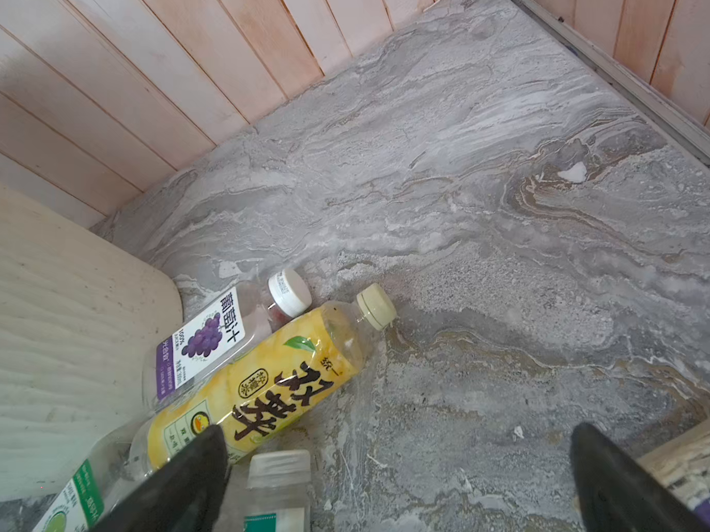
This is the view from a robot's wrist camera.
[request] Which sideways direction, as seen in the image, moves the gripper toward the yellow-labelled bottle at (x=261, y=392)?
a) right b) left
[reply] b) left
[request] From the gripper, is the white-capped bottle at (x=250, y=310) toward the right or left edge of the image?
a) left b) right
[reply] a) left
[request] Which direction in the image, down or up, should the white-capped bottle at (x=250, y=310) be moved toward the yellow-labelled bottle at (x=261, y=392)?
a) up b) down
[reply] b) down
